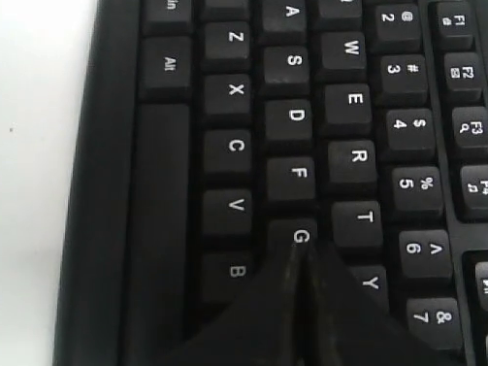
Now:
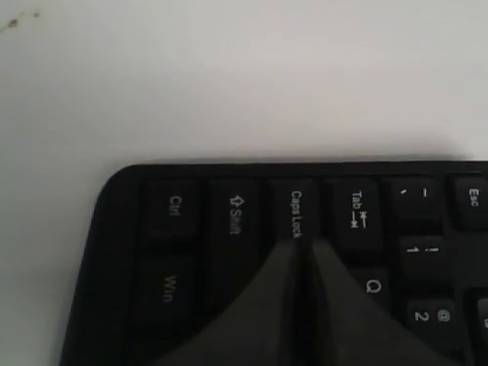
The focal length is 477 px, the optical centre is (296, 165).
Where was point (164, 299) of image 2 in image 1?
[168, 6]
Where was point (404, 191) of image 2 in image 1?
out of view
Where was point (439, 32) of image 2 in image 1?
out of view
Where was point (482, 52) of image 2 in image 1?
out of view
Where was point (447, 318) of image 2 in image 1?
[411, 17]
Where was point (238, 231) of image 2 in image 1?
out of view
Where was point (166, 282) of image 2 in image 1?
out of view
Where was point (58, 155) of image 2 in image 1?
out of view
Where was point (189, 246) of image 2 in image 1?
out of view
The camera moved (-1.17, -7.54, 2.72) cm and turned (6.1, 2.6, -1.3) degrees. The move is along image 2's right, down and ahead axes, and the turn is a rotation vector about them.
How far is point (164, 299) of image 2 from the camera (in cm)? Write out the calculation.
In image 1: (168, 6)
Lens distortion: small
Without the rotation = (168, 6) rotated by (-6.1, -2.6, 1.3) degrees = (152, 56)
Parallax in y = 56 − 299 = -243 px
Pixels from centre = 56 − 165 = -109 px
Depth = (focal length × move down − pixels from centre × move ahead) / parallax = (477 × (-7.54) − (-109) × 2.72) / (-243) = (-3596.58 − (-296.48)) / (-243) = -3300.1 / (-243) = 13.6 cm
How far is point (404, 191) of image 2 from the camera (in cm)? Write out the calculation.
In image 1: out of view, so can't triangulate
Depth ≈ 15.4 cm
